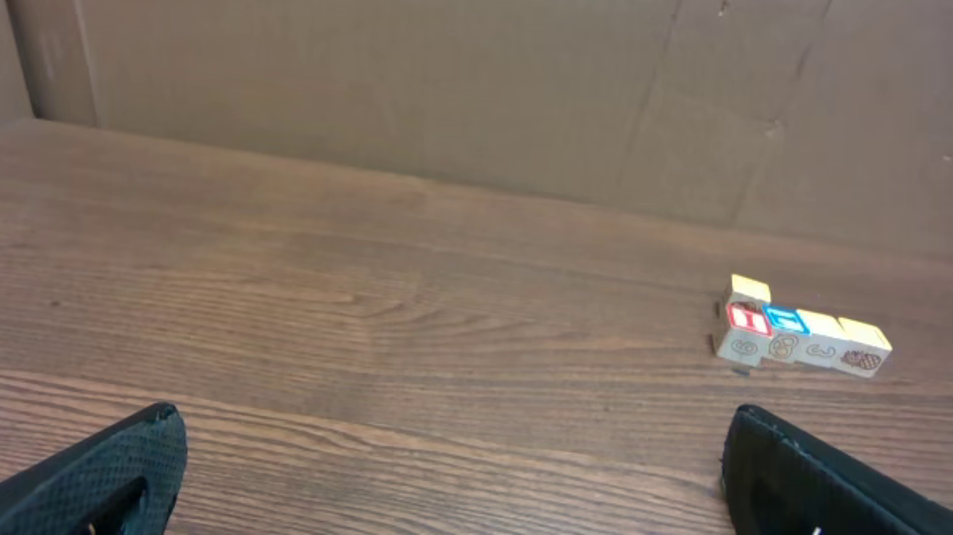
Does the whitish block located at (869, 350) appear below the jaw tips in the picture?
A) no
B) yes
A) no
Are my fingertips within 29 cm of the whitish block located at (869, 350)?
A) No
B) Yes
A) No
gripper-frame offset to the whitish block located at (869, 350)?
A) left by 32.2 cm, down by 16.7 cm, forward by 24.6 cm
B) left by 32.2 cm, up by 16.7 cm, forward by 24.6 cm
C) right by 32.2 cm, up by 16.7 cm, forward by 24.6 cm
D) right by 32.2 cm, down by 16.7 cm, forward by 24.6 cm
D) right by 32.2 cm, down by 16.7 cm, forward by 24.6 cm
